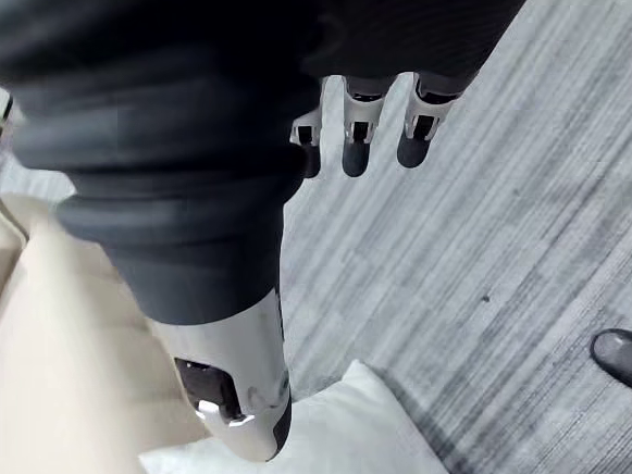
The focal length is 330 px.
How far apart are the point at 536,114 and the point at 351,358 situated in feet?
1.785

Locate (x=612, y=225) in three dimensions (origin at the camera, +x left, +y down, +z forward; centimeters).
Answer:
(-41.8, -1.6, 45.7)

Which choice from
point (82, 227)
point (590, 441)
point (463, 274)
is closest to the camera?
point (82, 227)

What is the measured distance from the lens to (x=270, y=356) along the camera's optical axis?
74mm

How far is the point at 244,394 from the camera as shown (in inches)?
2.83

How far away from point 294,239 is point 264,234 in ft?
2.471

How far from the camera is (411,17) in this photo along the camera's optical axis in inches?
2.44

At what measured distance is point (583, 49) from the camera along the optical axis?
53.0 cm

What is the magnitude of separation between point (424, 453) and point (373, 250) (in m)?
0.359

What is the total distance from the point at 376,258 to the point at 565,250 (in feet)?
1.009

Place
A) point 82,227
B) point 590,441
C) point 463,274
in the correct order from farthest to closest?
1. point 463,274
2. point 590,441
3. point 82,227

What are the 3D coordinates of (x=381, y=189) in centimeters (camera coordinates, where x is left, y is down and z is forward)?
(-13.8, -10.0, 69.7)

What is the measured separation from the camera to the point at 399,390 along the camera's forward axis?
57.3 centimetres

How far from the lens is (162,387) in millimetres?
680

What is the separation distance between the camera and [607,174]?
1.554 feet

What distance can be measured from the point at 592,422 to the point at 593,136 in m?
0.408

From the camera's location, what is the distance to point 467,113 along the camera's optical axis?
62.0 centimetres

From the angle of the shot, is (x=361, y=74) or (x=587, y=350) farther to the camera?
(x=587, y=350)

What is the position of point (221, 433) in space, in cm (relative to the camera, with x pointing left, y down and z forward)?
(2.3, 4.7, 7.7)

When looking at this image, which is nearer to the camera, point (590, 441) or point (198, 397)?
point (198, 397)

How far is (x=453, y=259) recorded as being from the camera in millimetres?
575

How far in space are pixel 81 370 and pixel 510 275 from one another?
0.788m

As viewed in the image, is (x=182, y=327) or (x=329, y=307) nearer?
(x=182, y=327)
